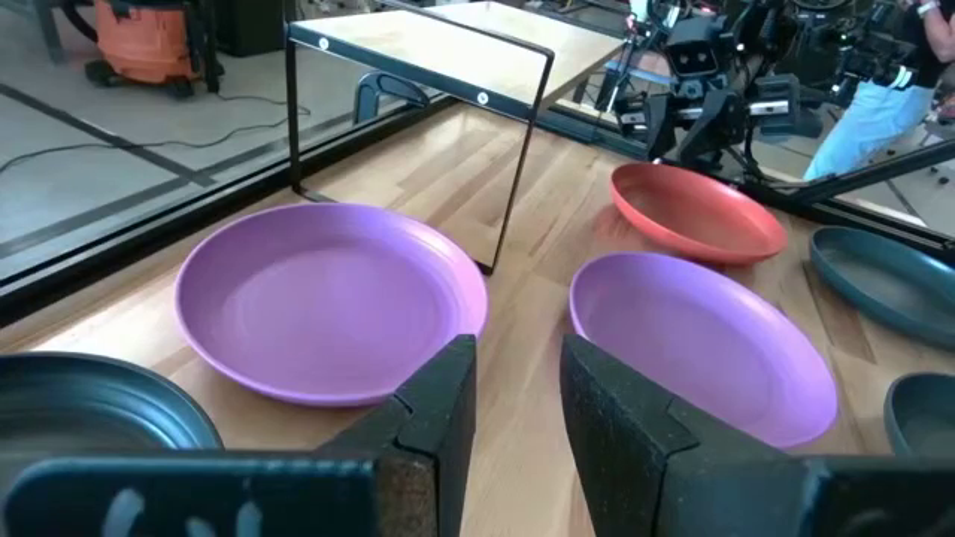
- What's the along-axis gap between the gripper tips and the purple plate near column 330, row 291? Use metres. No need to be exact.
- Around 0.22 m.
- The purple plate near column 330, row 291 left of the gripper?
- Yes.
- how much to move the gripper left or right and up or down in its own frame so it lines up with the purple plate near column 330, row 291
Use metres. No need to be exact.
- 0.12 m left, then 0.08 m down.
